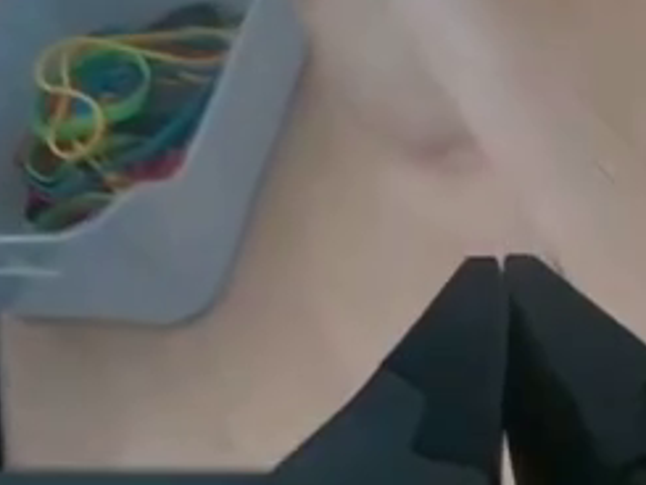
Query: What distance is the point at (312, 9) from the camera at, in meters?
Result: 0.458 m
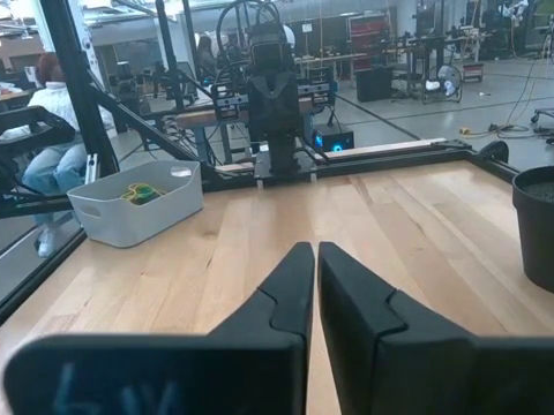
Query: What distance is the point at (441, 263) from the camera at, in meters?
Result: 0.429 m
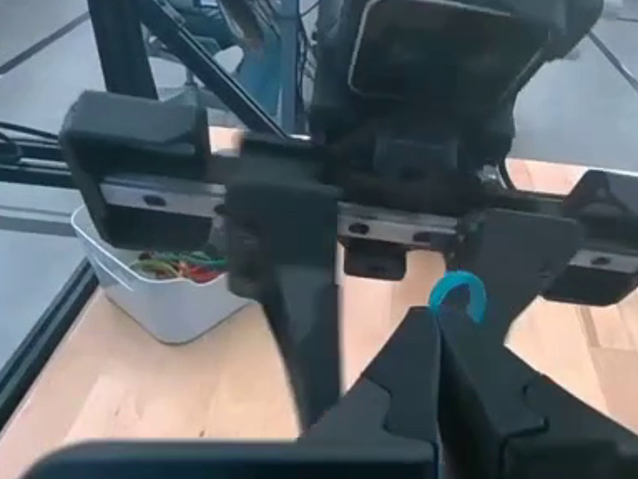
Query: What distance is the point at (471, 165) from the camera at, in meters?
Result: 0.163 m
